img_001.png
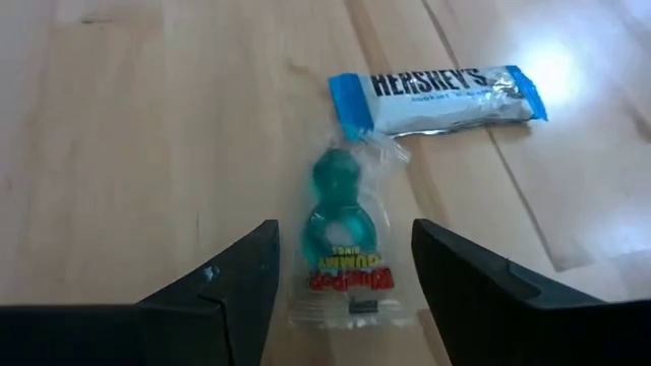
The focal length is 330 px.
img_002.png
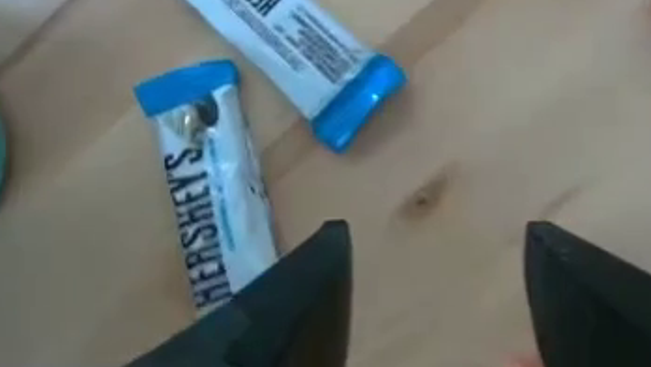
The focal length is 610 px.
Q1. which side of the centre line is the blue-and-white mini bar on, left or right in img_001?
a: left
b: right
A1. b: right

